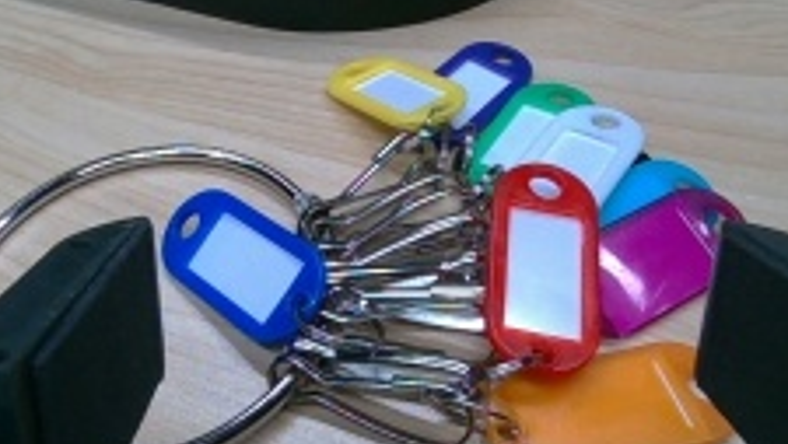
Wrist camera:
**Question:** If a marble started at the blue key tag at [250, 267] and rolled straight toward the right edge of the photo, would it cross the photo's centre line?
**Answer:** yes

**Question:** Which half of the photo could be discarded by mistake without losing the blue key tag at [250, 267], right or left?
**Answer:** right

